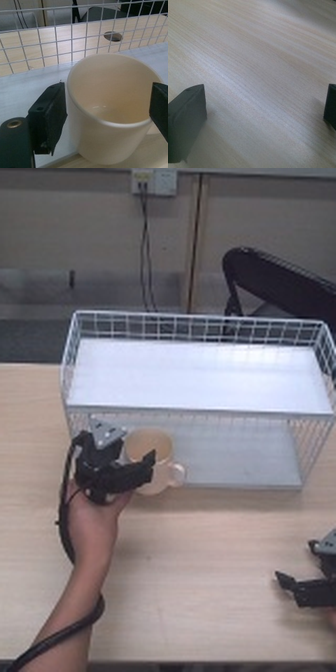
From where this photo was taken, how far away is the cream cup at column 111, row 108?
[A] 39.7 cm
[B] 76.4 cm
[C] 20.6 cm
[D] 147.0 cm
[C] 20.6 cm
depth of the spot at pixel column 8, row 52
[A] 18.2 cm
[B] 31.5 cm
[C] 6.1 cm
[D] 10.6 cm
[B] 31.5 cm
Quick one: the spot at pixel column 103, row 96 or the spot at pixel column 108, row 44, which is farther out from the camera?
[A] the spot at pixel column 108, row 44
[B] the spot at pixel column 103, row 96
[A] the spot at pixel column 108, row 44
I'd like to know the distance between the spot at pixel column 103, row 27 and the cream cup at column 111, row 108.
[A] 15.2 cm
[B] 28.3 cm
[B] 28.3 cm
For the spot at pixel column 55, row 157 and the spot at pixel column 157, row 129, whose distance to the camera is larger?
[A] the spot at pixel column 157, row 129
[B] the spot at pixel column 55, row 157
[A] the spot at pixel column 157, row 129
